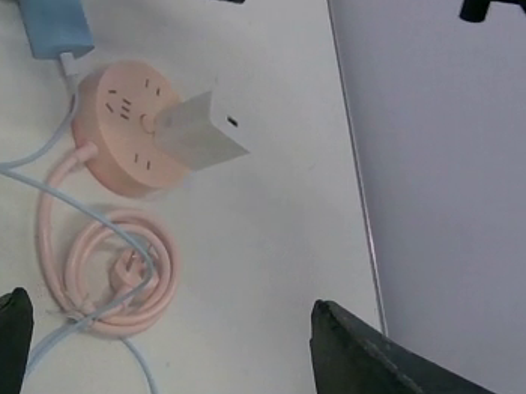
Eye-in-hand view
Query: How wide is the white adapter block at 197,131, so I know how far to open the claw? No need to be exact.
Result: About 6 centimeters across.
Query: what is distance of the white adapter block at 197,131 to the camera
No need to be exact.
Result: It's 43 centimeters away.
